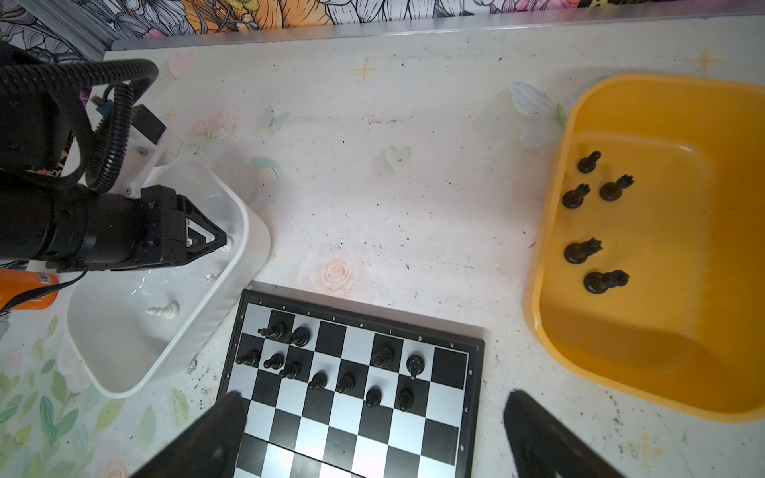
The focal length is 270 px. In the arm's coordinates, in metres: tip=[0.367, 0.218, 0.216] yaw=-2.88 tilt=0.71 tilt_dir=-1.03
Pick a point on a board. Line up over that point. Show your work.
Board: at (352, 397)
Where the gripper would land: (414, 344)
Offset right in the picture ≈ -0.067 m
Offset up in the picture ≈ -0.050 m
Picture right, in the arm's axes = (cos(yaw), sin(yaw)) = (cos(-2.88), sin(-2.88)) = (-0.966, -0.259)
Picture up, in the arm's axes = (-sin(yaw), cos(yaw)) = (0.259, -0.966)
Move = offset right × picture right + offset up × picture up = -0.067 × (-0.966, -0.259) + (-0.050) × (0.259, -0.966) = (0.052, 0.066) m
Target = tip + move = (0.367, 0.218) + (0.052, 0.066) = (0.419, 0.284) m
Distance to move = √(0.052² + 0.066²) = 0.084 m
Lined up before moving (within 0.02 m)? 0.084 ≥ 0.02, so no
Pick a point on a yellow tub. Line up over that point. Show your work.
Yellow tub: at (662, 351)
Where the gripper would land: (414, 344)
Offset right in the picture ≈ 0.222 m
Offset up in the picture ≈ -0.002 m
Picture right, in the arm's axes = (cos(yaw), sin(yaw)) = (cos(-2.88), sin(-2.88)) = (-0.966, -0.259)
Picture up, in the arm's axes = (-sin(yaw), cos(yaw)) = (0.259, -0.966)
Move = offset right × picture right + offset up × picture up = 0.222 × (-0.966, -0.259) + (-0.002) × (0.259, -0.966) = (-0.215, -0.056) m
Target = tip + move = (0.367, 0.218) + (-0.215, -0.056) = (0.152, 0.162) m
Distance to move = √((-0.215)² + (-0.056)²) = 0.222 m
Lined up before moving (within 0.02 m)? 0.222 ≥ 0.02, so no
